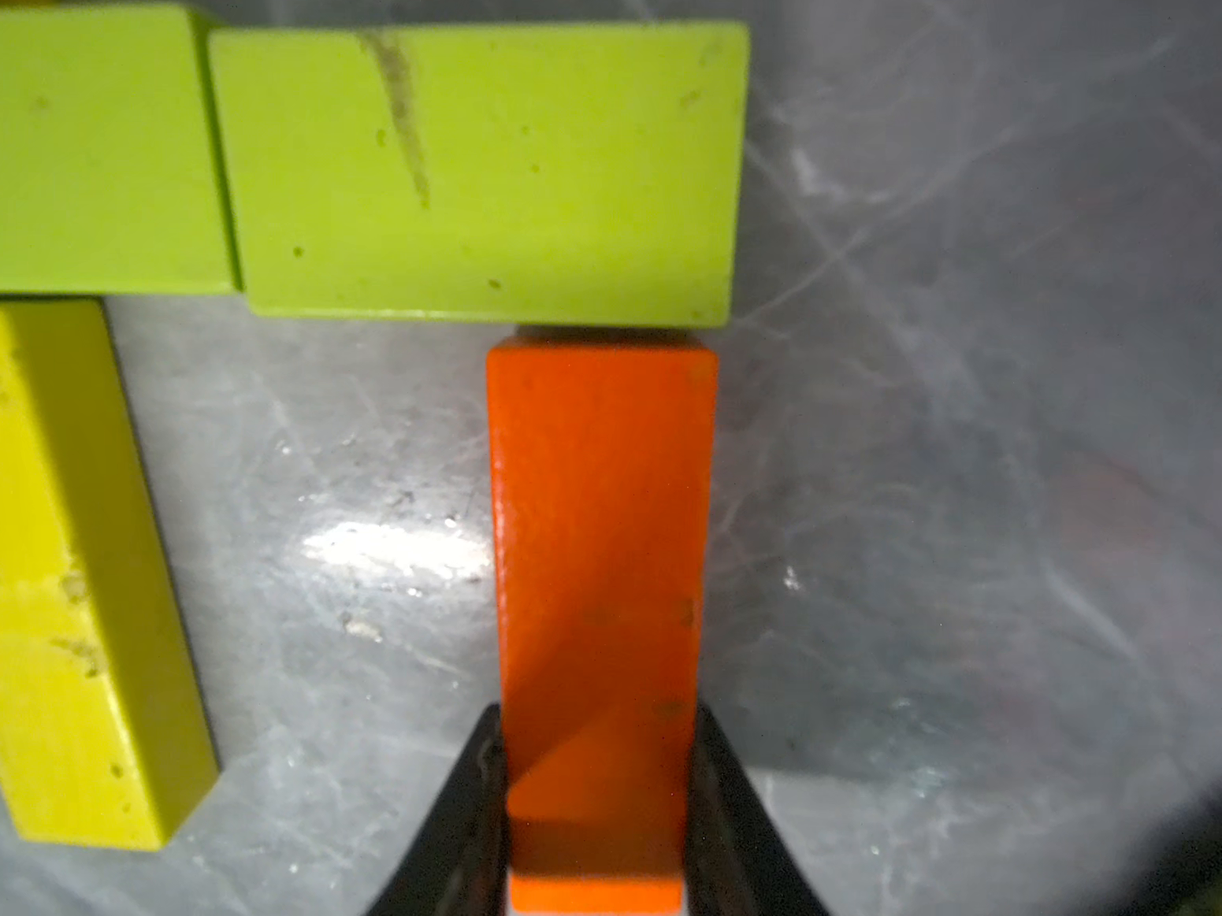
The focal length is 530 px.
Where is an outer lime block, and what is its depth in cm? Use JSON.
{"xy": [481, 172], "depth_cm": 6.1}
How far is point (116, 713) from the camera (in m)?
0.087
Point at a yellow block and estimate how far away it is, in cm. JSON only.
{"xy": [31, 568], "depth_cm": 8.1}
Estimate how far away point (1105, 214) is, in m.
0.070
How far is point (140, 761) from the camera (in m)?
0.090
